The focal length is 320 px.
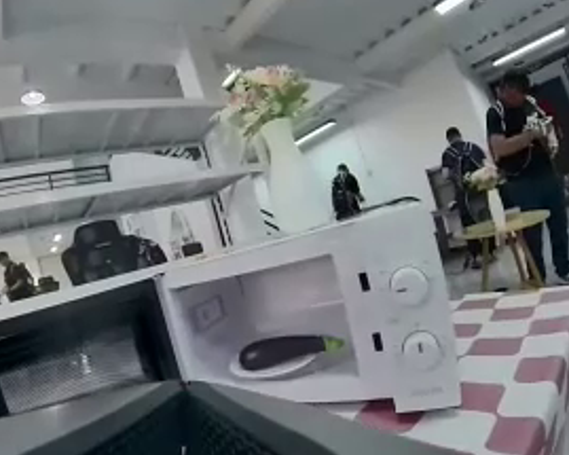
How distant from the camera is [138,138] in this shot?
186.2 centimetres

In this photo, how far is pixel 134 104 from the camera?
4.790 ft

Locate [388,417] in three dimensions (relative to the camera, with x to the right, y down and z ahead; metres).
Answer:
(0.144, 0.241, 0.389)

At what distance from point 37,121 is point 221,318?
133.3cm

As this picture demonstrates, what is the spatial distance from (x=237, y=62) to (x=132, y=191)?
1.961 meters

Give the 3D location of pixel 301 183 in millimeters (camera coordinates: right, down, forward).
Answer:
(30, -75, 553)

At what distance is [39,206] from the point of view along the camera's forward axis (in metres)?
1.122

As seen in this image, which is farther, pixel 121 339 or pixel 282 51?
pixel 282 51

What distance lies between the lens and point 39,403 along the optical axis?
0.296m

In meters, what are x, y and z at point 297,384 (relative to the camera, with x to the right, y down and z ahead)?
(0.027, 0.228, 0.452)

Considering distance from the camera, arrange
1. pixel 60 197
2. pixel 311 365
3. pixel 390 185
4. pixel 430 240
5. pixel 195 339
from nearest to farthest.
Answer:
pixel 430 240
pixel 311 365
pixel 195 339
pixel 60 197
pixel 390 185

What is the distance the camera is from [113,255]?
178.4cm

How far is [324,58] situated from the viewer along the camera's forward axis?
12.289 ft

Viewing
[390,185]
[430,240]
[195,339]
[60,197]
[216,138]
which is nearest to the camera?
[430,240]

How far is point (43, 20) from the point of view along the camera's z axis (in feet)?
5.220

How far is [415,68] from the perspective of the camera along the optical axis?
4587mm

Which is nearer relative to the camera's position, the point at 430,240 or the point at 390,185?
the point at 430,240

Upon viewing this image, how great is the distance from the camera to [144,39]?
84.25 inches

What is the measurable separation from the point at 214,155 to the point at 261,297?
174.4 centimetres

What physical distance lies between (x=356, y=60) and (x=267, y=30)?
1698 mm

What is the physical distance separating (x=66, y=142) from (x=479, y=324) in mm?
1967

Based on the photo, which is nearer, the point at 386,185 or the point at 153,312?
the point at 153,312

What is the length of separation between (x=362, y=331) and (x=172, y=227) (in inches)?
183.68
